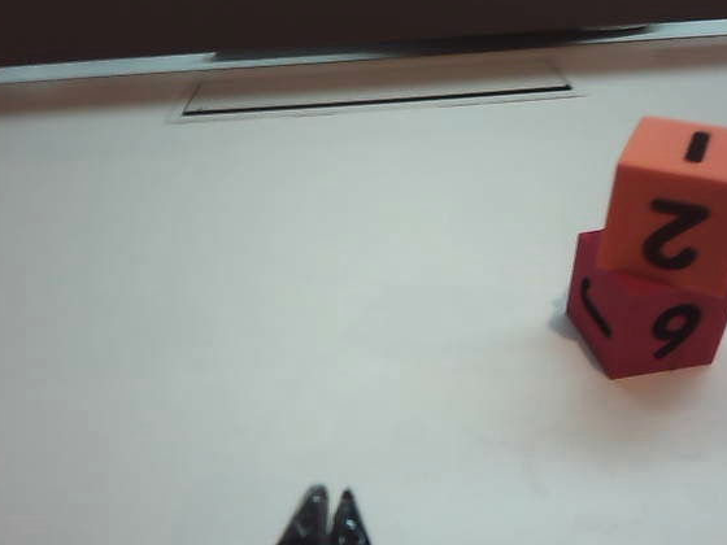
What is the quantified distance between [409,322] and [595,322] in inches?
3.65

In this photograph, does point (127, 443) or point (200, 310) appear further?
point (200, 310)

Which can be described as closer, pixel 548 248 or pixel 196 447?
pixel 196 447

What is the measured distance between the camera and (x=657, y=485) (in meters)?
0.22

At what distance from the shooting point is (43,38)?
25.82 inches

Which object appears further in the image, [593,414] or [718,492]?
[593,414]

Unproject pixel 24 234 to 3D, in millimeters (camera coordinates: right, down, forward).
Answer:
(-232, -26, 417)

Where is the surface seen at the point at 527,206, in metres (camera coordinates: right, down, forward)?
(0.112, -0.045, 0.398)

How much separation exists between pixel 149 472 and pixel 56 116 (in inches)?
18.71

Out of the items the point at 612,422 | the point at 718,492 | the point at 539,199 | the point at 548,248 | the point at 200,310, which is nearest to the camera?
the point at 718,492

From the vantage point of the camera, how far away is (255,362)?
297 millimetres

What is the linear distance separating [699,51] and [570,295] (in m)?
0.49

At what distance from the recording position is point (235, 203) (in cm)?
43.2

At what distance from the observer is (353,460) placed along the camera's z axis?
0.24m

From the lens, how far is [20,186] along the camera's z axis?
0.48 m

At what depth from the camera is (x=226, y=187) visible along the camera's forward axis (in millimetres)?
452

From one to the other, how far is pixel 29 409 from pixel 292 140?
1.004ft

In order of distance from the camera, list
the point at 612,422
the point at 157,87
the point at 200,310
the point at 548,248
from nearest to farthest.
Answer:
the point at 612,422 → the point at 200,310 → the point at 548,248 → the point at 157,87

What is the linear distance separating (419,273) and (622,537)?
178 millimetres

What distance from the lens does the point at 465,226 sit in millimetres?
384

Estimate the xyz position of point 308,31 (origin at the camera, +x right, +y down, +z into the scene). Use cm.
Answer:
(-6.0, -26.3, 65.2)

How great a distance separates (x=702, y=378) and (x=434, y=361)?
123mm

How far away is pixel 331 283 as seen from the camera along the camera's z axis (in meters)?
0.34
